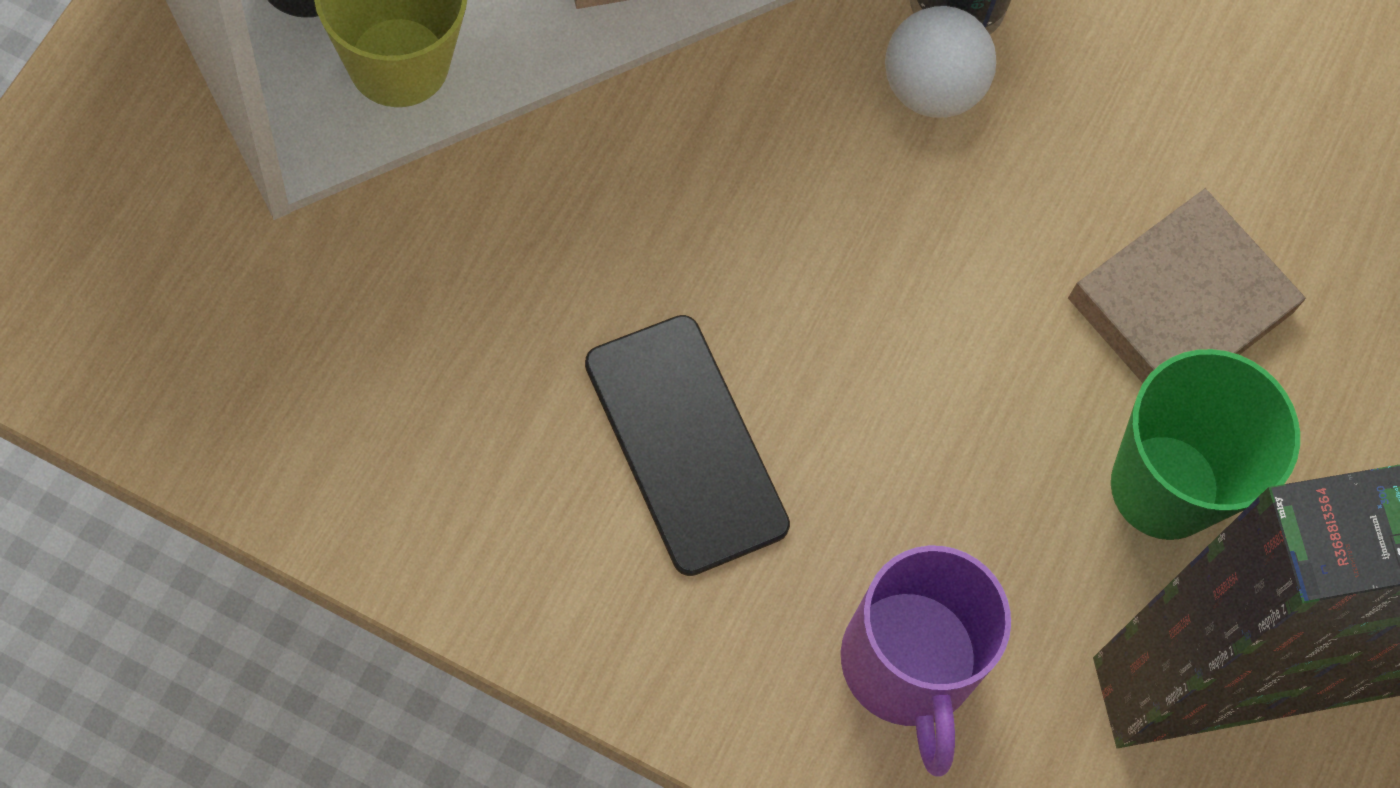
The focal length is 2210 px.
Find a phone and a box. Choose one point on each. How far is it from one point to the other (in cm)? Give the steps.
Phone: at (687, 445), depth ≈ 126.1 cm
Box: at (1186, 289), depth ≈ 130.1 cm
Difference across the image ≈ 30.8 cm
Depth difference = 130.1 - 126.1 = 4.0 cm
Straight-line distance = √(difference across the image² + depth difference²) = √(30.8² + 4.0²) = 31.1 cm
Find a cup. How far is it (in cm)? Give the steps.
Pixel: (1202, 443)
Opposite edges: (1111, 482), (1286, 394)
Apparent size = √((1286 - 1111)² + (482 - 394)²) = 196 px
Physical size ≈ 11.0 cm
Distance = focal length × physical size / apparent size = 2210 × 11.0 / 196 = 124.0 cm
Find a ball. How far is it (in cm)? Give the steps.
Pixel: (940, 62)
Opposite edges: (885, 62), (995, 62)
Apparent size = 995 - 885 = 110 px
Physical size ≈ 6.5 cm
Distance = focal length × physical size / apparent size = 2210 × 6.5 / 110 = 130.6 cm
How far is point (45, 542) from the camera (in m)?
2.146
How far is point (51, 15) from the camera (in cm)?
234.4
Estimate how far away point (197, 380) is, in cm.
126.1
